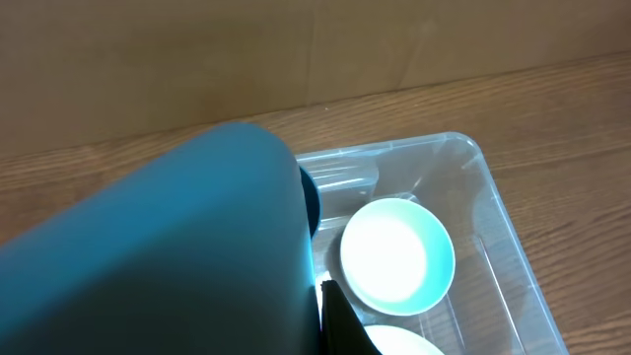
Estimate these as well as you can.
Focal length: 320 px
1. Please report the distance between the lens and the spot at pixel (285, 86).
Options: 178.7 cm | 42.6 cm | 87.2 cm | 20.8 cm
42.6 cm
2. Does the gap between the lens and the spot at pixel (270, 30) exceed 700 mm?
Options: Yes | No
No
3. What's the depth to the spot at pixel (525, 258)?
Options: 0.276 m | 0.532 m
0.276 m
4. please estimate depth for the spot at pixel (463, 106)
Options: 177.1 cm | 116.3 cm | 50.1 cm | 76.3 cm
50.1 cm
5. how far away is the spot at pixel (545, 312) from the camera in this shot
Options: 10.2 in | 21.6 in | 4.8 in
10.2 in
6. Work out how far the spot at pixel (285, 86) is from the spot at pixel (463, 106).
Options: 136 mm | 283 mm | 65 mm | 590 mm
283 mm
